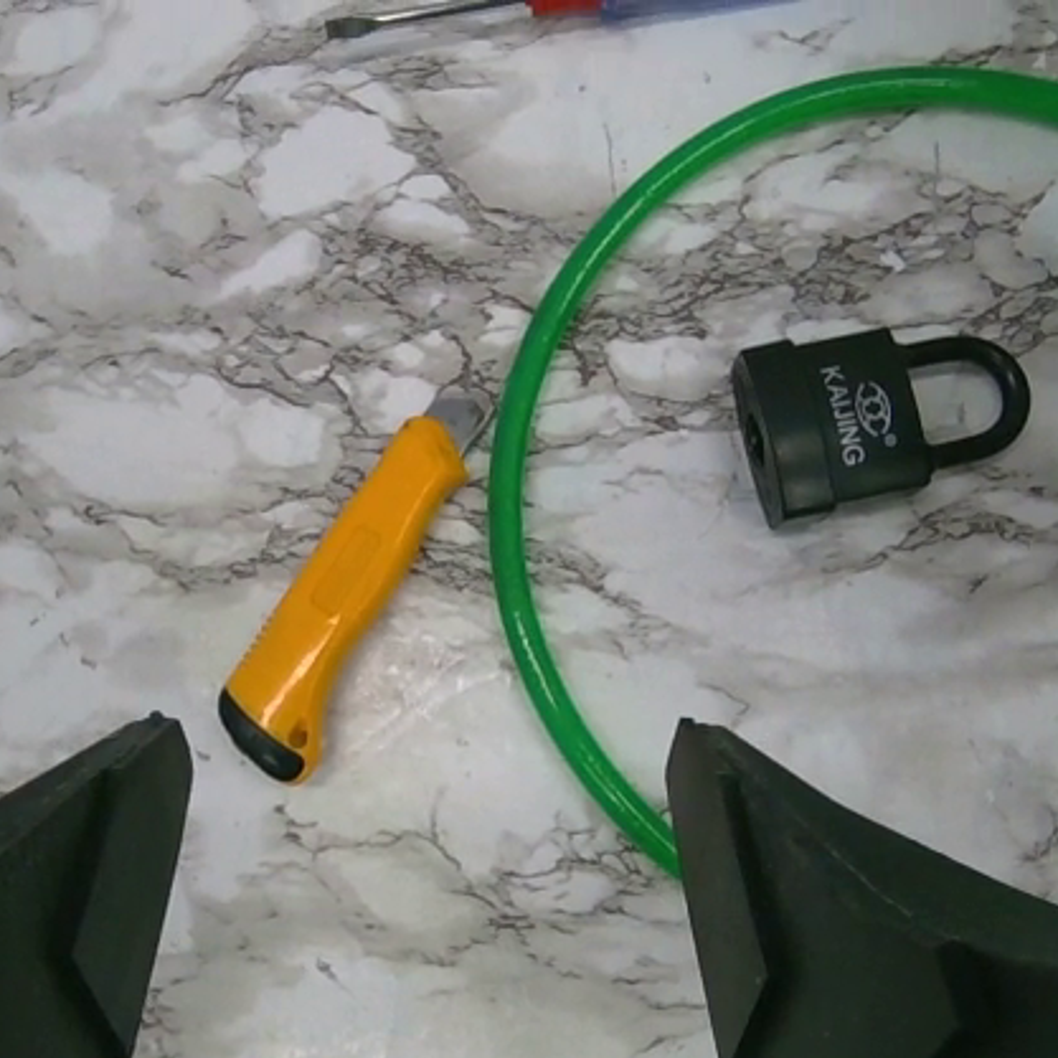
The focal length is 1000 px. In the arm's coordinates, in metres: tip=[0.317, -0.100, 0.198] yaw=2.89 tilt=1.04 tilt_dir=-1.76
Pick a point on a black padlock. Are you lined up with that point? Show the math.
Black padlock: pixel (828, 412)
Where the gripper would land if lowered vertically: (516, 766)
Offset right in the picture ≈ 0.099 m
Offset up in the picture ≈ 0.106 m
Picture right, in the arm's axes = (cos(yaw), sin(yaw)) = (cos(2.89), sin(2.89)) = (-0.969, 0.249)
Picture up, in the arm's axes = (-sin(yaw), cos(yaw)) = (-0.249, -0.969)
Move = offset right × picture right + offset up × picture up = 0.099 × (-0.969, 0.249) + 0.106 × (-0.249, -0.969) = (-0.122, -0.078) m
New position = tip + move = (0.317, -0.100) + (-0.122, -0.078) = (0.195, -0.178) m
Distance to move = √((-0.122)² + (-0.078)²) = 0.145 m
Lined up (within 0.02 m)? 0.145 ≥ 0.02, so no
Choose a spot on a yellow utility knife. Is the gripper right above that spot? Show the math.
Yellow utility knife: pixel (275, 698)
Where the gripper would land if lowered vertically: (516, 766)
Offset right in the picture ≈ -0.075 m
Offset up in the picture ≈ 0.022 m
Picture right, in the arm's axes = (cos(yaw), sin(yaw)) = (cos(2.89), sin(2.89)) = (-0.969, 0.249)
Picture up, in the arm's axes = (-sin(yaw), cos(yaw)) = (-0.249, -0.969)
Move = offset right × picture right + offset up × picture up = -0.075 × (-0.969, 0.249) + 0.022 × (-0.249, -0.969) = (0.067, -0.040) m
New position = tip + move = (0.317, -0.100) + (0.067, -0.040) = (0.384, -0.140) m
Distance to move = √(0.067² + (-0.040)²) = 0.078 m
Lined up (within 0.02 m)? 0.078 ≥ 0.02, so no
